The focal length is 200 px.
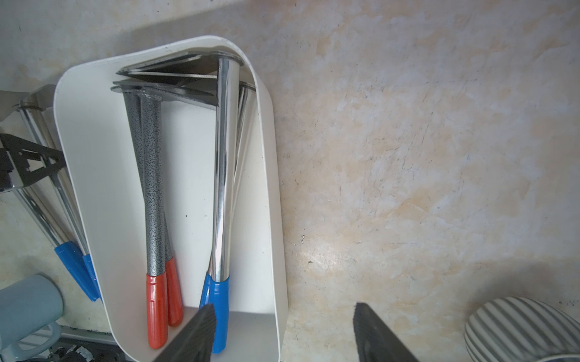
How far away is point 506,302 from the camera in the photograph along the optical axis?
0.23m

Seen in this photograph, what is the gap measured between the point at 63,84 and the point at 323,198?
12.42 inches

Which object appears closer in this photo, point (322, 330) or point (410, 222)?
point (410, 222)

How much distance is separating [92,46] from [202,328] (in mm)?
425

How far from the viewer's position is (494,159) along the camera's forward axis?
0.22m

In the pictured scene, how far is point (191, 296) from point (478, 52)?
47.7 cm

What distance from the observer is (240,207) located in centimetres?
29.3

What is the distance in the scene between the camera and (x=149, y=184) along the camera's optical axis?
26.0 cm

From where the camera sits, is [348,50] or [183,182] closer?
[348,50]

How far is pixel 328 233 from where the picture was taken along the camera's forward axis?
274 millimetres

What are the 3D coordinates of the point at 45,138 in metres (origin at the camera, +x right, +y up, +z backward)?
(-0.368, 0.074, -0.309)

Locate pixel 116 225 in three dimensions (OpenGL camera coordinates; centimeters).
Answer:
(-23.6, -4.7, -28.2)

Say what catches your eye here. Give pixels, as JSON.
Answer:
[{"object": "cream-white storage box", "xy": [270, 156]}]

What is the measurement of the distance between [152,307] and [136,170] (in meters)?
0.19

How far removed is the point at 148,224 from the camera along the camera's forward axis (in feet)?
0.89

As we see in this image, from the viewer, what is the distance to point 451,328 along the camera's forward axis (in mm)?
260

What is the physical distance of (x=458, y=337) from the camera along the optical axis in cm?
26.1
